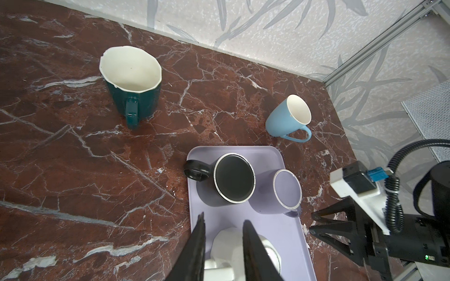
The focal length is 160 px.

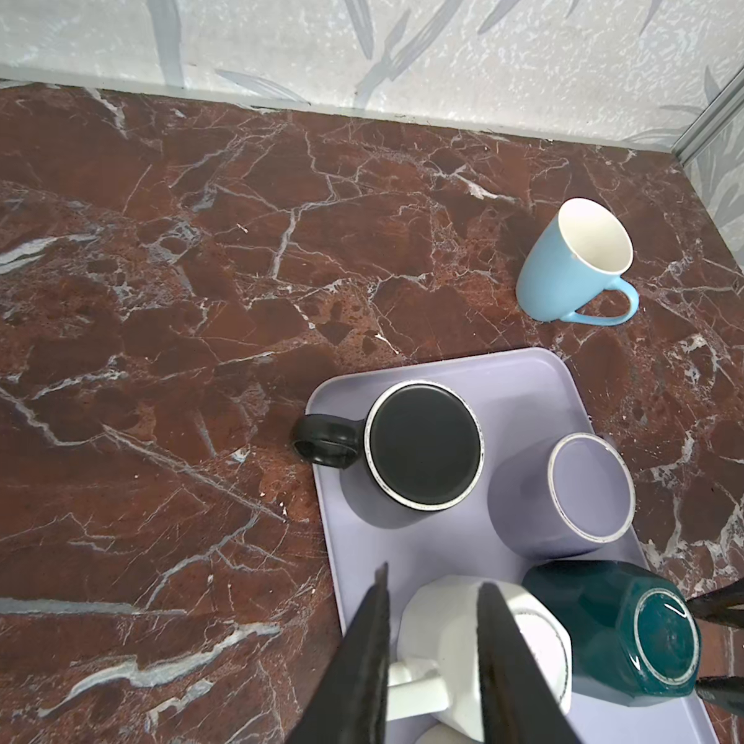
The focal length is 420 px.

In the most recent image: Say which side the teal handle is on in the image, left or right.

right

